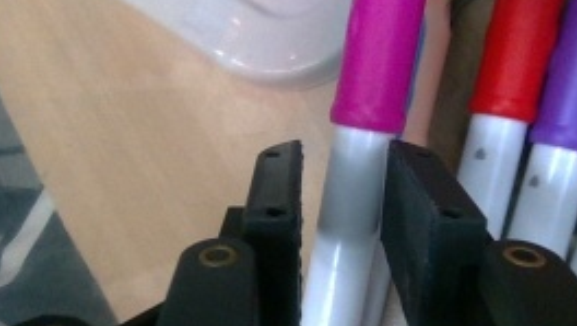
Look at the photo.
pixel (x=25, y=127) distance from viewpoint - 8.5 inches.
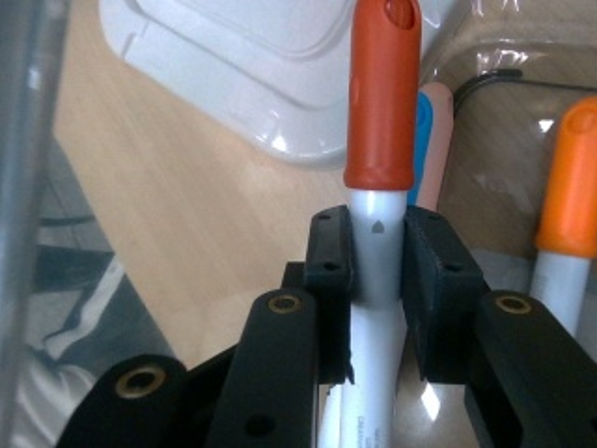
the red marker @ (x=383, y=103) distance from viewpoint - 3.6 inches.
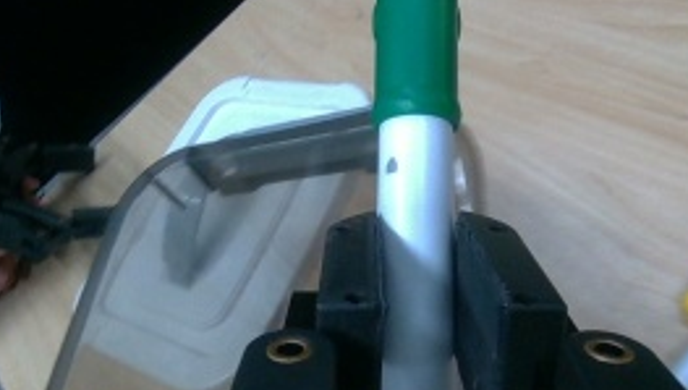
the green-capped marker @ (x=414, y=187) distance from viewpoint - 4.1 inches.
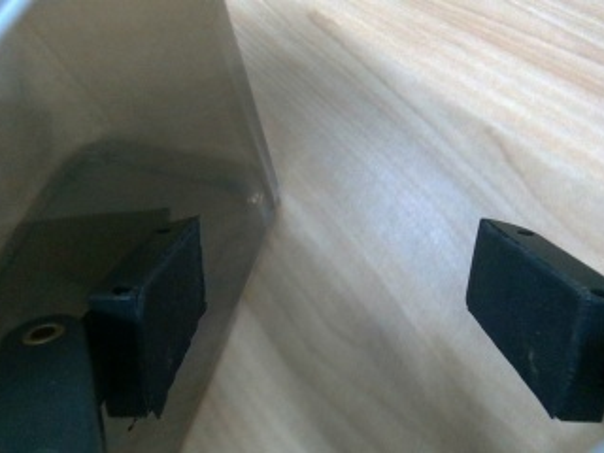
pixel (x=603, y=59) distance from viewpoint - 6.6 inches.
